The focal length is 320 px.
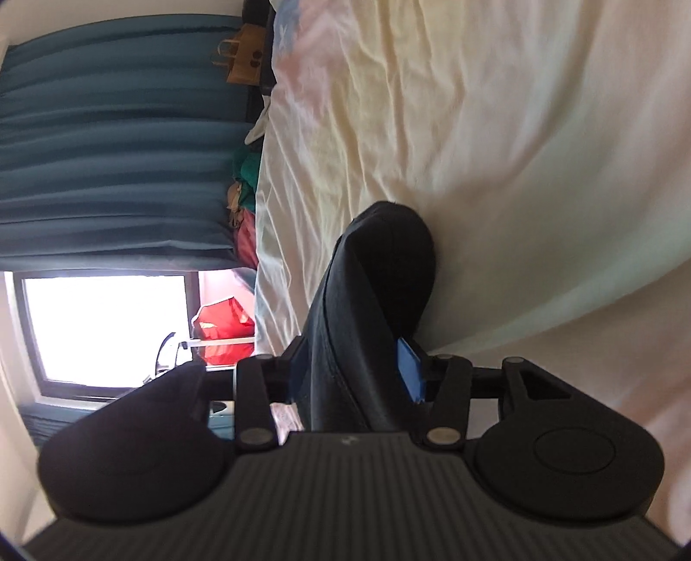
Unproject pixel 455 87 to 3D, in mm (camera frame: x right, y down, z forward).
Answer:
(64, -111, 170)

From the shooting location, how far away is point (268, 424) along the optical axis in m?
0.062

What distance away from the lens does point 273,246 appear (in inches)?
21.39

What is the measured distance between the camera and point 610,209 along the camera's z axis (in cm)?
8.8

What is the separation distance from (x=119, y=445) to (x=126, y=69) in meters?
1.973

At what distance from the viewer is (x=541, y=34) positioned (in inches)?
3.89

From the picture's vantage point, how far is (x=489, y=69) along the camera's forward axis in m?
0.139

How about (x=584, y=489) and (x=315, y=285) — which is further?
(x=315, y=285)

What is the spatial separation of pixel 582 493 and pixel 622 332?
7.6 centimetres

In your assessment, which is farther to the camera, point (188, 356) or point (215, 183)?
point (215, 183)

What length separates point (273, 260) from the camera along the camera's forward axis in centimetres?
54.1

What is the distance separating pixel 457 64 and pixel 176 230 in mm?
1564

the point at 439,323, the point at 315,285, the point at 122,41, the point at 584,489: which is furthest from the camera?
the point at 122,41

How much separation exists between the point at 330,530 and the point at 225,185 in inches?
66.34

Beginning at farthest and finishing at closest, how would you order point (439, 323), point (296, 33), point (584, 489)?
1. point (296, 33)
2. point (439, 323)
3. point (584, 489)

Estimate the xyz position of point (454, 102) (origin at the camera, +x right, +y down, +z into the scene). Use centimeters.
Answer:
(6.3, -10.1, 17.3)

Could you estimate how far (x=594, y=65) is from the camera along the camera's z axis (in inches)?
3.15

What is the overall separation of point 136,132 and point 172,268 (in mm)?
746

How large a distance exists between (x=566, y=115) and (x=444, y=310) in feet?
0.412

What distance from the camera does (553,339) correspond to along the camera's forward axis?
0.111m

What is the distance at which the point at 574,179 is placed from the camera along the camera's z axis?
0.103m

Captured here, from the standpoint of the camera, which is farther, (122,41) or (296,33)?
(122,41)

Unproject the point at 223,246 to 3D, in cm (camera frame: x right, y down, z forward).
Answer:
(-60.8, -10.1, 143.9)
